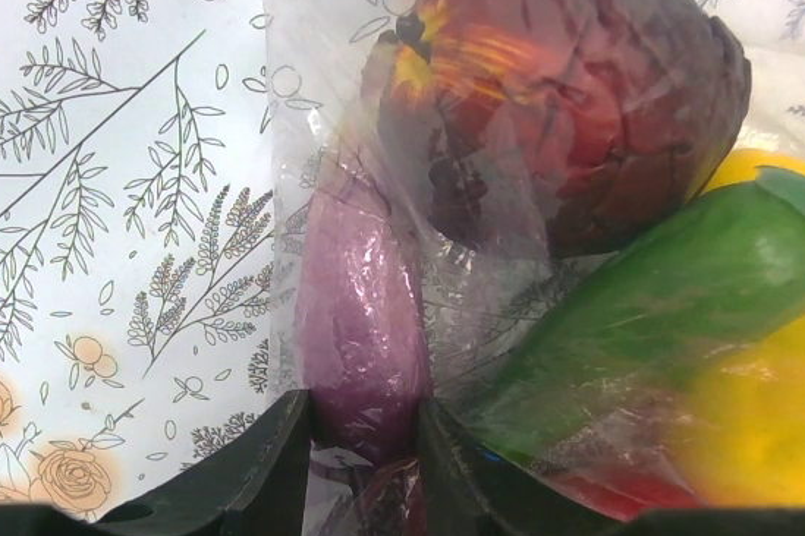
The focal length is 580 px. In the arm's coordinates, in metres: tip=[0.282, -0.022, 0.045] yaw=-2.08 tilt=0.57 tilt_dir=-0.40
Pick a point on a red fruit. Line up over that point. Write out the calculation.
Red fruit: at (574, 106)
Going straight down, the gripper lands at: (362, 407)
Gap right in the image ~ 0.042 m
Gap up in the image ~ 0.072 m
Image right, in the arm's axes = (cos(yaw), sin(yaw)) = (cos(-2.08), sin(-2.08)) = (-0.487, -0.873)
Image up, in the arm's axes = (-sin(yaw), cos(yaw)) = (0.873, -0.487)
Move = gap right * image right + gap up * image up = 0.042 * (-0.487, -0.873) + 0.072 * (0.873, -0.487) = (0.042, -0.072) m
Goal = tip + move = (0.282, -0.022) + (0.042, -0.072) = (0.324, -0.094) m
Length of the move = sqrt(0.042**2 + (-0.072)**2) = 0.083 m
Lined up to begin with (within 0.02 m)? 0.083 >= 0.02, so no
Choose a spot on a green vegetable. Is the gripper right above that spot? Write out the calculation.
Green vegetable: at (742, 262)
Going straight down, the gripper lands at: (362, 407)
Gap right in the image ~ 0.080 m
Gap up in the image ~ 0.042 m
Image right, in the arm's axes = (cos(yaw), sin(yaw)) = (cos(-2.08), sin(-2.08)) = (-0.487, -0.873)
Image up, in the arm's axes = (-sin(yaw), cos(yaw)) = (0.873, -0.487)
Move = gap right * image right + gap up * image up = 0.080 * (-0.487, -0.873) + 0.042 * (0.873, -0.487) = (-0.002, -0.090) m
Goal = tip + move = (0.282, -0.022) + (-0.002, -0.090) = (0.280, -0.112) m
Length of the move = sqrt((-0.002)**2 + (-0.090)**2) = 0.090 m
Lined up (within 0.02 m)? 0.090 >= 0.02, so no
